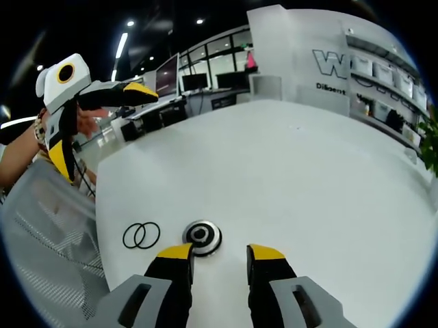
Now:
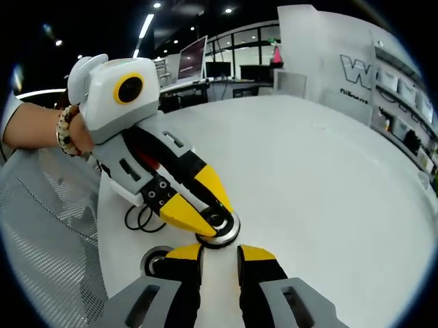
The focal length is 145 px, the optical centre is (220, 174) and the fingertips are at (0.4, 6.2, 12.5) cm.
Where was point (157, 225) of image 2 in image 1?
[152, 240]
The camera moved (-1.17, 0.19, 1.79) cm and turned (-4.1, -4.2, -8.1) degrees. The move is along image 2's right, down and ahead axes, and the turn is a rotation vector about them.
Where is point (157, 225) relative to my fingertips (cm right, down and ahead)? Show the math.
In image 1: (152, 240)
Lens distortion: too large to triangulate
Depth ~ 14.6 cm
Right of the camera ~ -7.1 cm
Down from the camera ~ 5.7 cm
From the fingertips = (right, down, depth) - fingertips = (-7.1, 5.7, 14.6) - (0.4, 6.2, 12.5) = (-7.5, -0.5, 2.1) cm
Is that point where the fingertips would close? no
